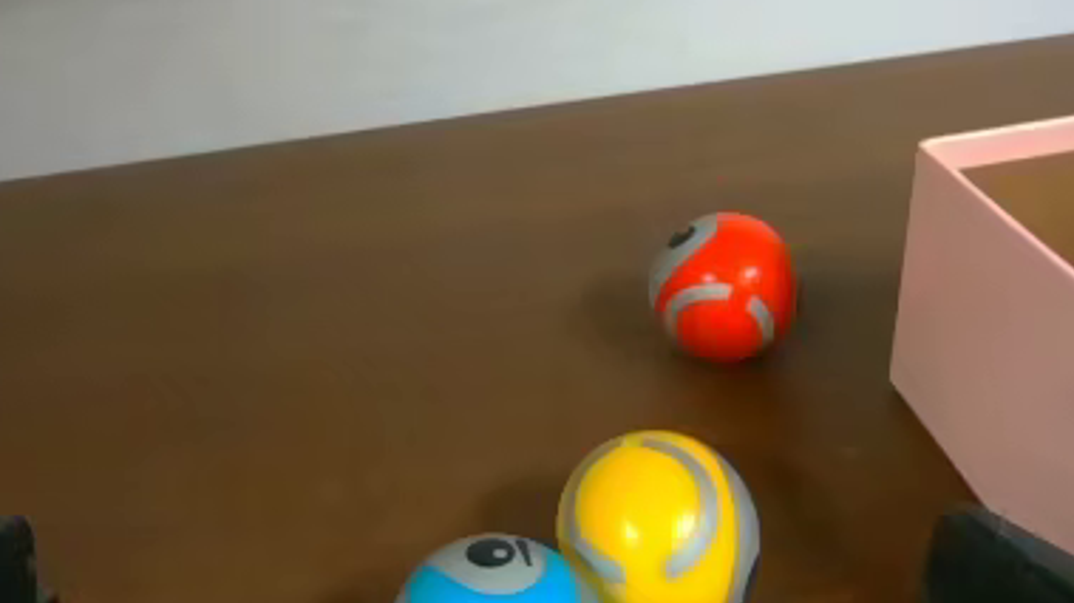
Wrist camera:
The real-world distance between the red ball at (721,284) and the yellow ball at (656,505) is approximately 12 cm.
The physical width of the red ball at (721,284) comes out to 5 cm.
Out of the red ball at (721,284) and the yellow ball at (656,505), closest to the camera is the yellow ball.
